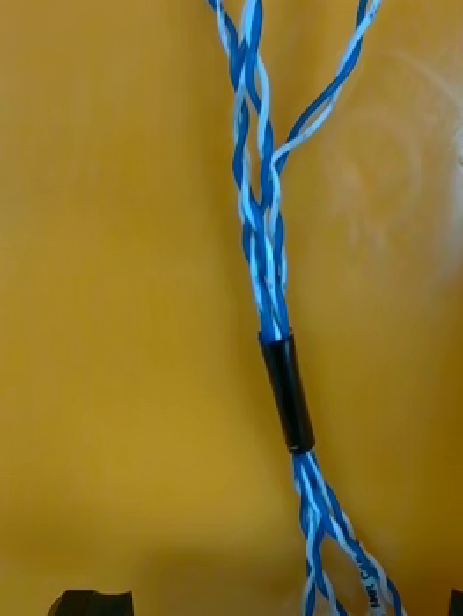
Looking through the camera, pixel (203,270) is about 11 cm away.
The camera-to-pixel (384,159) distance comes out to 11 cm.
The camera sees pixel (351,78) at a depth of 11 cm.
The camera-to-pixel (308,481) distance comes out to 12 cm.
